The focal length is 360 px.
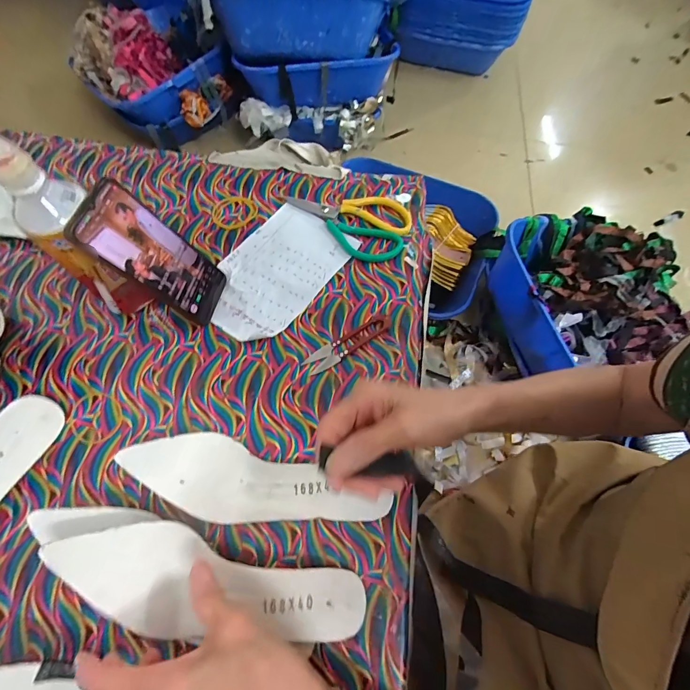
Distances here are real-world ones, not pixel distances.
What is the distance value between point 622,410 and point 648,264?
1056mm

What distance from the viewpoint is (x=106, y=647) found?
311 millimetres

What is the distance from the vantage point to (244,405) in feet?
1.325

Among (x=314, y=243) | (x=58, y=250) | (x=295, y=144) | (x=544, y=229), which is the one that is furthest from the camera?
(x=544, y=229)

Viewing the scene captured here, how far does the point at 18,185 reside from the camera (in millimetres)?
296

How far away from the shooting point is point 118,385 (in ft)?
1.342

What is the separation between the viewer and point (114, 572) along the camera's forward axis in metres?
0.292

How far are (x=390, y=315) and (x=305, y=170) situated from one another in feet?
0.926

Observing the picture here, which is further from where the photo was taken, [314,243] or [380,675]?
[314,243]

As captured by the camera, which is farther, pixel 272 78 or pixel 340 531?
pixel 272 78

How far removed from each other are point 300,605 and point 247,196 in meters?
0.501

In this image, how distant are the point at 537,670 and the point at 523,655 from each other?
16 mm

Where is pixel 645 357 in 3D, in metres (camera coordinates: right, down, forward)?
(0.889, 0.038, 1.076)

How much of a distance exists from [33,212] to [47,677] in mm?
379

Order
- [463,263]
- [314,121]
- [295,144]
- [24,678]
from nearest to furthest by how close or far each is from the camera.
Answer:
[24,678]
[295,144]
[463,263]
[314,121]

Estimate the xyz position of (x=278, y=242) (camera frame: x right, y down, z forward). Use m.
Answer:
(-0.091, -0.140, 0.495)

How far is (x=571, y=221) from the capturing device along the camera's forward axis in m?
1.214

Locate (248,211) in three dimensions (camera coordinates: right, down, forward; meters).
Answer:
(-0.139, -0.192, 0.522)

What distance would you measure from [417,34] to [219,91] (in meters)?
1.059

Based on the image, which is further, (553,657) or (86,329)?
(86,329)

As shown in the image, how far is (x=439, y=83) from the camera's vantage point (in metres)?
1.961

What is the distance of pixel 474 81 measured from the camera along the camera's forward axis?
213.3 centimetres

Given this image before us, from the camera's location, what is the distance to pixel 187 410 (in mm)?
401
